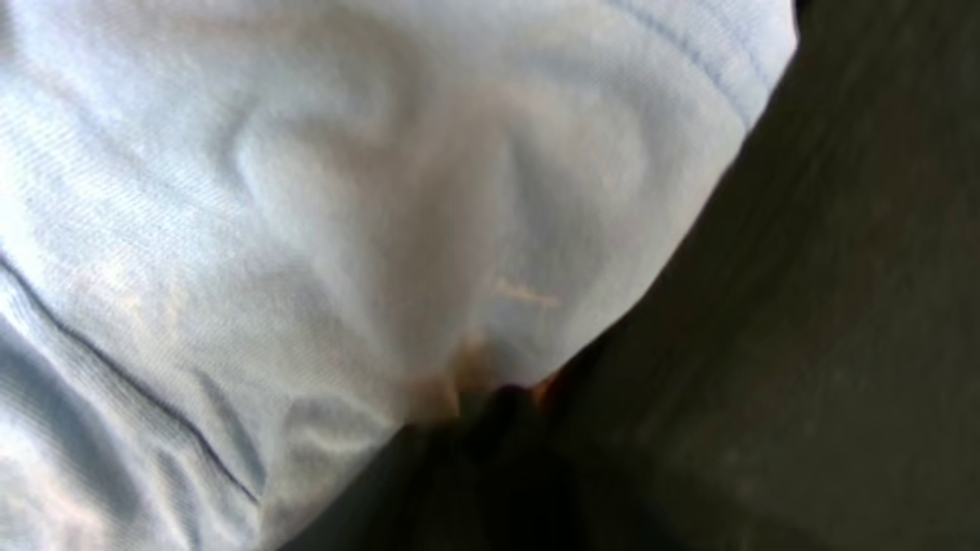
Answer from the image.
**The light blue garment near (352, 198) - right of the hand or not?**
No.

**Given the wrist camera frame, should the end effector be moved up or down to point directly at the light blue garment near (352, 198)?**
Up.

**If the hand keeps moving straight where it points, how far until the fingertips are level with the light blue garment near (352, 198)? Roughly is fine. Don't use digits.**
Twelve millimetres.

